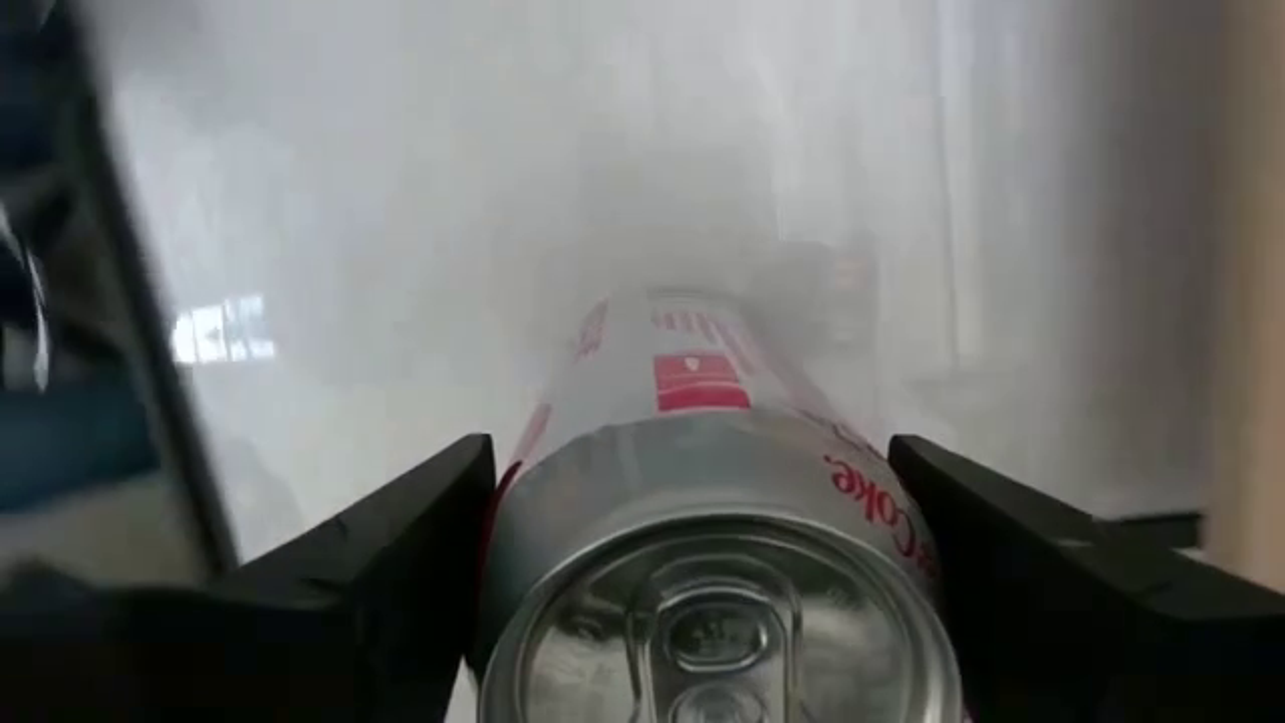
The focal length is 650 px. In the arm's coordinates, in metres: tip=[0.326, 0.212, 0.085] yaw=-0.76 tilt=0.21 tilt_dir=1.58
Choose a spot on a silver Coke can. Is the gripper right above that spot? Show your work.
Silver Coke can: at (691, 462)
Spot straight below the gripper: (699, 473)
Gap right in the image ≈ 0.000 m
Gap up in the image ≈ 0.014 m
Image right, in the arm's axes = (cos(yaw), sin(yaw)) = (cos(-0.76), sin(-0.76)) = (0.725, -0.689)
Image up, in the arm's axes = (-sin(yaw), cos(yaw)) = (0.689, 0.725)
Move = gap right × image right + gap up × image up = 0.000 × (0.725, -0.689) + 0.014 × (0.689, 0.725) = (0.010, 0.010) m
New position = tip + move = (0.326, 0.212) + (0.010, 0.010) = (0.336, 0.222) m
Distance to move = √(0.010² + 0.010²) = 0.014 m
Lined up (within 0.02 m)? 0.014 < 0.02, so yes
